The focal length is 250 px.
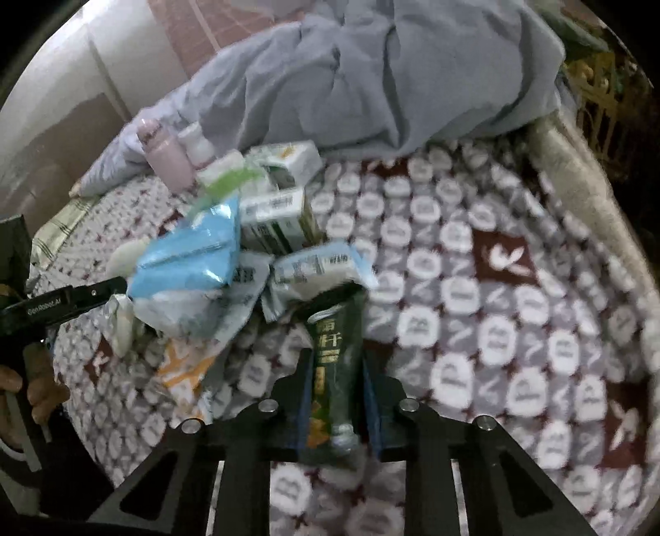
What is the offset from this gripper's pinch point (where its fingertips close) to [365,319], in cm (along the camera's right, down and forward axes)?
(1.9, -2.0, 2.5)

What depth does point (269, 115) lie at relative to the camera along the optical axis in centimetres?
25.5

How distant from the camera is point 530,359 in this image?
0.349ft

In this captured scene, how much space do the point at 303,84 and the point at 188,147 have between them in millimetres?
217

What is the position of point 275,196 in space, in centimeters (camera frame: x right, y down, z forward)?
(-4.3, -7.3, 18.0)

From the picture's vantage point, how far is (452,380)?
11.6 centimetres

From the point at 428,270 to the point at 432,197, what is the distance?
0.257ft

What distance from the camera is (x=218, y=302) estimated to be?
147 millimetres

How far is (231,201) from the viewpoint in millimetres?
171

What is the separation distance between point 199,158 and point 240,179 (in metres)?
0.197

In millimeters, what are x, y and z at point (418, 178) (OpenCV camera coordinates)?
(80, -106, 211)

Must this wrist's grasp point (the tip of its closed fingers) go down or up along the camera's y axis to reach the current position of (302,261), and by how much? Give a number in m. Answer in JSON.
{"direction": "up", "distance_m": 0.057}

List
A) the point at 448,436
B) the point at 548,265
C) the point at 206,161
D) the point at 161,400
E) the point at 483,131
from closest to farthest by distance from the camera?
1. the point at 448,436
2. the point at 548,265
3. the point at 161,400
4. the point at 483,131
5. the point at 206,161

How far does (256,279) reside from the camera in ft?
0.524

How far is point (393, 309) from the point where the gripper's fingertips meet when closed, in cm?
5.0

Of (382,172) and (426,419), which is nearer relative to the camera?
(426,419)

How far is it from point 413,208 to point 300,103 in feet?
0.581

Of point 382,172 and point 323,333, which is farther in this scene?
point 382,172

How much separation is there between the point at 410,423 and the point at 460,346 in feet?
0.239

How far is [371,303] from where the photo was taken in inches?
6.33

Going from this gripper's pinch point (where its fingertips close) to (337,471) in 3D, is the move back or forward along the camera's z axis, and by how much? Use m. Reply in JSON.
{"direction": "back", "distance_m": 0.025}

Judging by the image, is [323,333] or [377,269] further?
[377,269]

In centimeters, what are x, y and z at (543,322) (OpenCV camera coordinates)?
(12.7, 1.8, 11.3)

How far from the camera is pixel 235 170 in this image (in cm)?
21.2

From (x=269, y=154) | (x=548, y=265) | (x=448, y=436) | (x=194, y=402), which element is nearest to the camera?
(x=448, y=436)

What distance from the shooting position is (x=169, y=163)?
0.338 metres

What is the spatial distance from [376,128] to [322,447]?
0.274 meters
